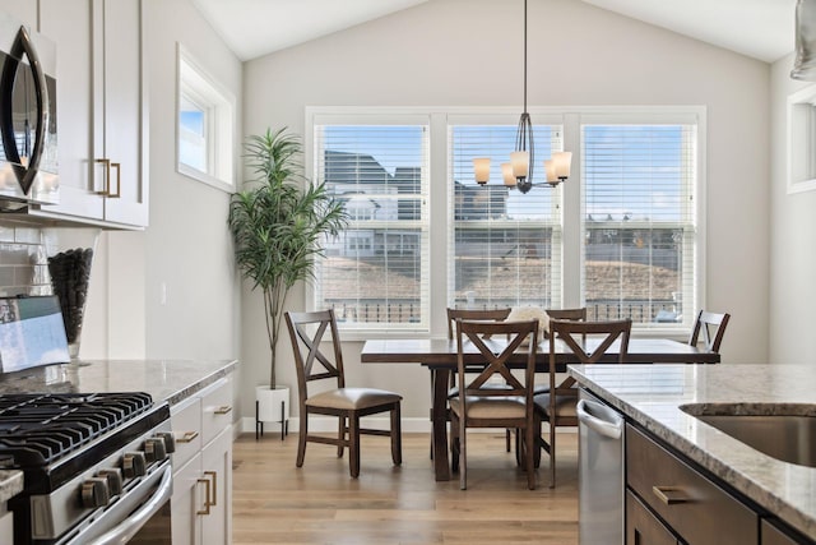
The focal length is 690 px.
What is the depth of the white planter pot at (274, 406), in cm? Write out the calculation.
Endpoints: (268, 385), (268, 423)
Actual span ≈ 27.6 cm
Span in pixels = 423 - 385 = 38 px
Distance from the camera = focal length * actual span / span in pixels = 690 * 27.6 / 38 = 501.2 cm
